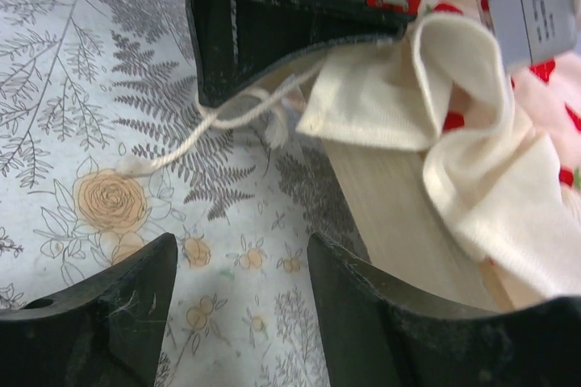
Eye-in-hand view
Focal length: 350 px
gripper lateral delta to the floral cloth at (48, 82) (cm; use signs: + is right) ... -11.4
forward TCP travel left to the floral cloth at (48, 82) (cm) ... 10.0
